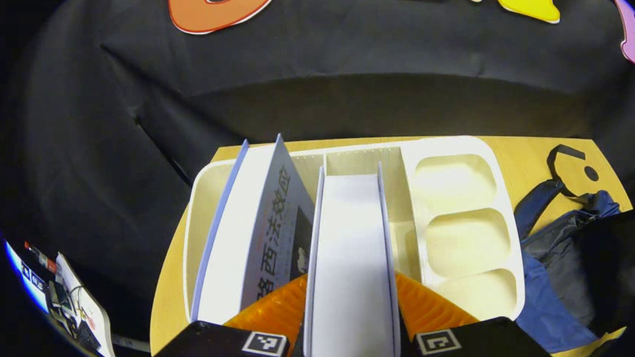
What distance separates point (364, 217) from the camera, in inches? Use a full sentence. The distance from the camera to point (364, 217) is 5.6in.
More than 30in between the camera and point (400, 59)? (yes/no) No
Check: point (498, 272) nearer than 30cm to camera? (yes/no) Yes
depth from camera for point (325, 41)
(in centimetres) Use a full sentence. The camera is separated from point (325, 41) by 35.7cm.
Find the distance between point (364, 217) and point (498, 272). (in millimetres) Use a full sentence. Point (364, 217) and point (498, 272) sit about 152mm from each other.
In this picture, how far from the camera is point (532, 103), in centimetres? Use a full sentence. Measured from the camera, point (532, 103) is 32.4cm away.
